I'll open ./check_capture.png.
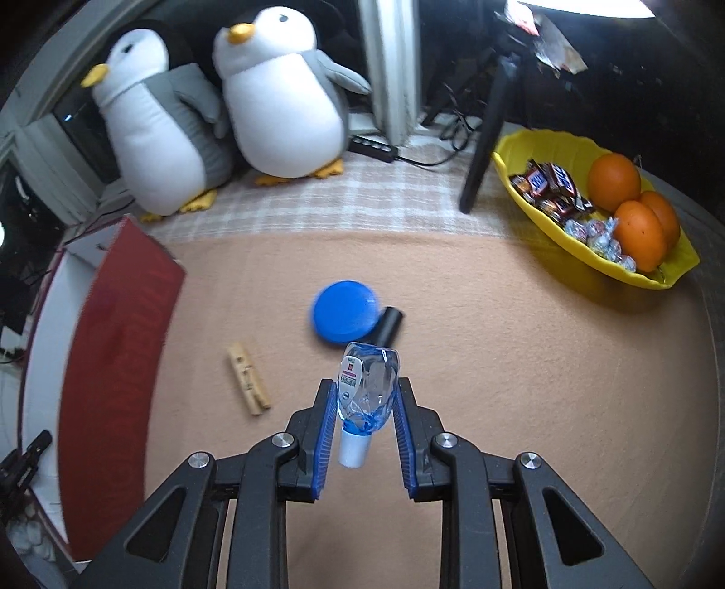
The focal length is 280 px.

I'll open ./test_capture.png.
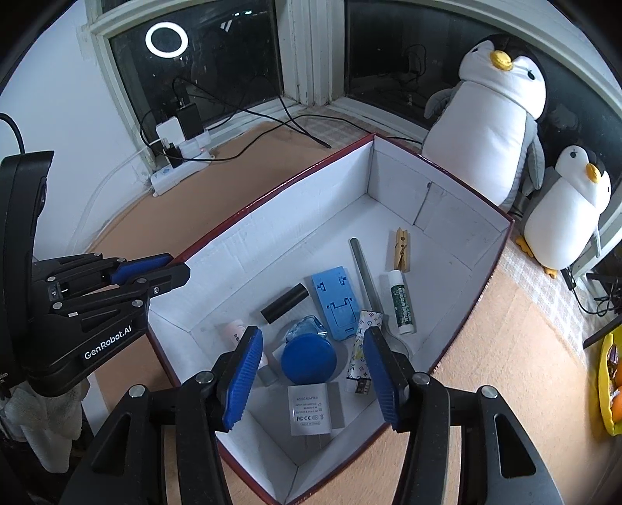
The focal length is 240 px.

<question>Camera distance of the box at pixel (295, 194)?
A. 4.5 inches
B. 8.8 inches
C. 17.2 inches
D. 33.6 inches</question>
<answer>B</answer>
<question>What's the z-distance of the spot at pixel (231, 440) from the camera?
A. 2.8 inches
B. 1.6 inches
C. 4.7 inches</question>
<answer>C</answer>
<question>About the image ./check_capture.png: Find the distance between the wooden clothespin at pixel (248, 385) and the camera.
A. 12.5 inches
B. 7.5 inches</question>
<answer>B</answer>
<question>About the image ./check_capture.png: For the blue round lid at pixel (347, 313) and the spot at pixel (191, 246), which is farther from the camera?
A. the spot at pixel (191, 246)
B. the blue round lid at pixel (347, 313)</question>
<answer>A</answer>
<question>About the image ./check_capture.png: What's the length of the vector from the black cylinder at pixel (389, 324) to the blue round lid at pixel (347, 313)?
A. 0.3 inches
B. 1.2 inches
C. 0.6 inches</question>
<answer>B</answer>
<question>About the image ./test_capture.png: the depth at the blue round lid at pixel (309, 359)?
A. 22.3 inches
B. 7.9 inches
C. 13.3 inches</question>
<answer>B</answer>
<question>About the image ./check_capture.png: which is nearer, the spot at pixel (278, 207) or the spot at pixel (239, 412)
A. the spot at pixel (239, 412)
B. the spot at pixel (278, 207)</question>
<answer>A</answer>
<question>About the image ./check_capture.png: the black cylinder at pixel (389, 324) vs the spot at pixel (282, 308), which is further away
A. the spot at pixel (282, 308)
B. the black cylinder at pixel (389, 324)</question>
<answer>A</answer>
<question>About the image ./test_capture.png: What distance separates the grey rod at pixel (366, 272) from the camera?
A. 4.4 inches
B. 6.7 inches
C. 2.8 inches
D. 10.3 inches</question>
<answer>D</answer>
